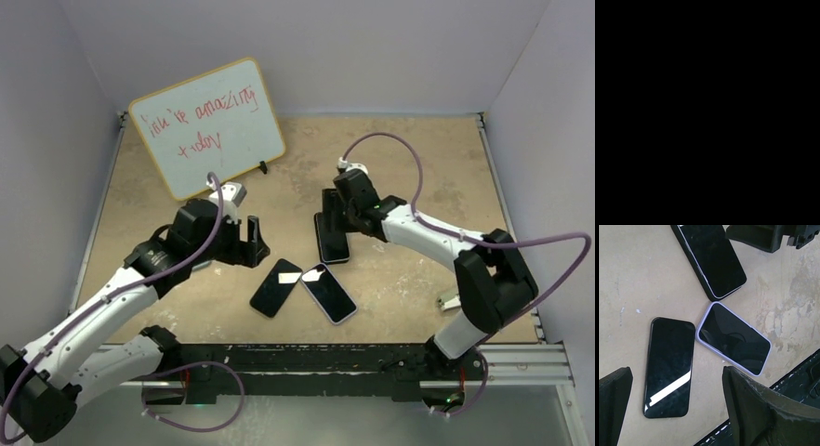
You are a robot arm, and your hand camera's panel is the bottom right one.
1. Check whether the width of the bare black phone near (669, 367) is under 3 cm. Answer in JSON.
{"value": false}
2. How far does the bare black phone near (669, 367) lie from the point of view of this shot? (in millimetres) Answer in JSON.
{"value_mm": 295}
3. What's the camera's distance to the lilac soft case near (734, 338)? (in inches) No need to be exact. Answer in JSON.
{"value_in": 13}
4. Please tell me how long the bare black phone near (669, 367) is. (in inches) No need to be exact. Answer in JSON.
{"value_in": 6}
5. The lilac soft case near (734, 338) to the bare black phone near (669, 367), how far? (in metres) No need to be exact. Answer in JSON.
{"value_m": 0.12}
